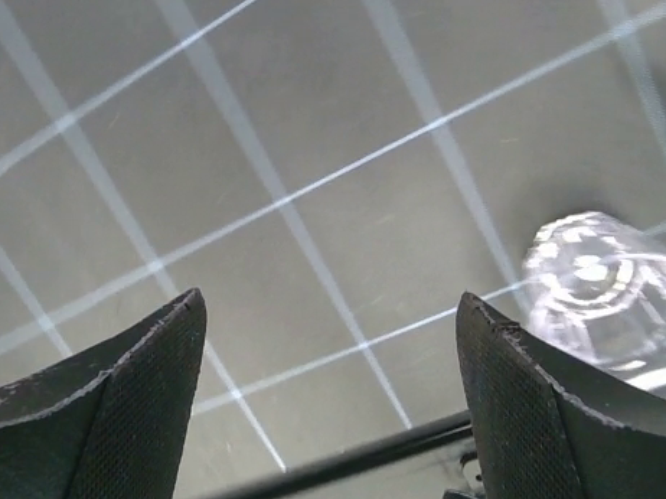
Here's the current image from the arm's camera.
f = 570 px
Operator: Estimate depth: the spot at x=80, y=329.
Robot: 42 cm.
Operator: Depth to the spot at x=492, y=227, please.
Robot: 33 cm.
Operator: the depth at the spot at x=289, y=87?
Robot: 33 cm.
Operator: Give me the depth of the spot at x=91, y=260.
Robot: 40 cm.
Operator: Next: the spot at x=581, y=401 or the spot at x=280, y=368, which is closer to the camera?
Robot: The spot at x=581, y=401.
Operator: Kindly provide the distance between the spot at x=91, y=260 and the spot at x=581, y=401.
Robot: 38 cm.
